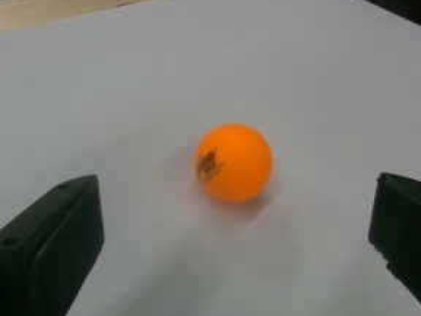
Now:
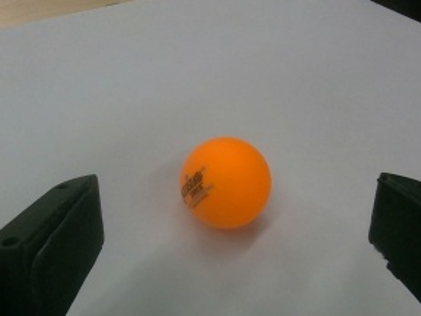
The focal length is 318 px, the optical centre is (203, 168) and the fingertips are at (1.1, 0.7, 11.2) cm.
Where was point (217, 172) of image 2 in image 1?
[227, 152]
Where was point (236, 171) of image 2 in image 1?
[243, 152]
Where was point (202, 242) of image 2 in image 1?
[212, 214]
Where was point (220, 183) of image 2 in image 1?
[229, 161]
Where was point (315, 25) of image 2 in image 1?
[315, 26]
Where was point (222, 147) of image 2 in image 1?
[232, 131]
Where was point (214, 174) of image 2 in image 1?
[224, 154]
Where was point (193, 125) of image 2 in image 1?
[203, 115]
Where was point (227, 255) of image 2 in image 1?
[234, 225]
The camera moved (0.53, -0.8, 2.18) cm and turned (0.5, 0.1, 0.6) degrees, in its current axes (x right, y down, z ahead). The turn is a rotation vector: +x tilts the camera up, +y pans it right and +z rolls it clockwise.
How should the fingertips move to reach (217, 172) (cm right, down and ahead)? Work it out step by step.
In image 1: (227, 152)
Lens distortion: small, but the parallax is too slight for a reliable depth
Depth by eye ≈ 12.3 cm
Right of the camera = (x - centre x) · depth / focal length = (217 - 203) · 12.3 / 318 = 0.5 cm
Down from the camera = (y - centre y) · depth / focal length = (172 - 168) · 12.3 / 318 = 0.2 cm
Offset = (right, down, depth) - fingertips = (0.5, 0.2, 12.3) - (1.1, 0.7, 11.2) = (-0.6, -0.5, 1.1) cm
Between the fingers? maybe
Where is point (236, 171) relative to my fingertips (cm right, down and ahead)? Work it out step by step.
In image 1: (243, 152)
Lens distortion: small
Corrected for the turn = (243, 152) rotated by (-0.5, -0.1, -0.6) degrees = (242, 154)
Shift in y = 154 - 171 = -17 px
Pixels from centre = 154 - 168 = -14 px
Depth = (focal length · move down - pixels from centre · move ahead) / shift = (318 · (-0.8) - (-14) · 2.18) / (-17) = (-254.4 - (-30.52)) / (-17) = -223.88 / (-17) = 13.2 cm
Right of the camera = (x - centre x) · depth / focal length = (236 - 203) · 13.2 / 318 = 1.4 cm
Down from the camera = (y - centre y) · depth / focal length = (171 - 168) · 13.2 / 318 = 0.1 cm
Offset = (right, down, depth) - fingertips = (1.4, 0.1, 13.2) - (1.1, 0.7, 11.2) = (0.3, -0.6, 2.0) cm
Between the fingers? no
